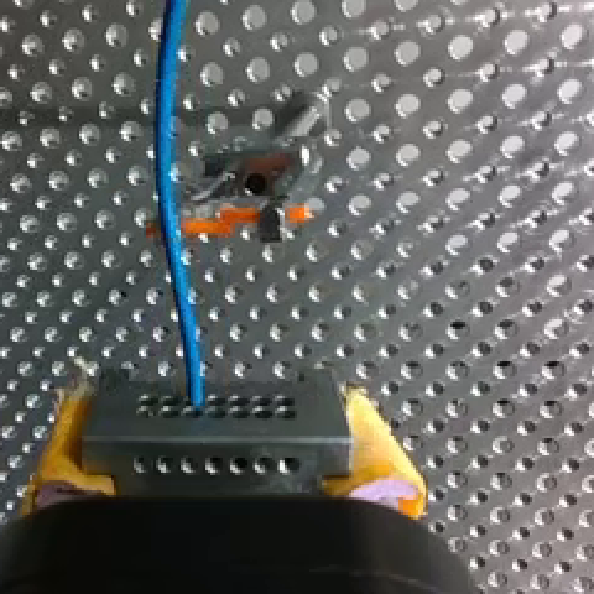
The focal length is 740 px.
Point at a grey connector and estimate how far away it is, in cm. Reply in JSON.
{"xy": [214, 421], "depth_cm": 11.5}
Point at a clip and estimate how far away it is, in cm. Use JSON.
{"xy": [251, 174], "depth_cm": 20.7}
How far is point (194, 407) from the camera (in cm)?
12.0
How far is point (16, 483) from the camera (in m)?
0.437
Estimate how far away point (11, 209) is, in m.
0.369
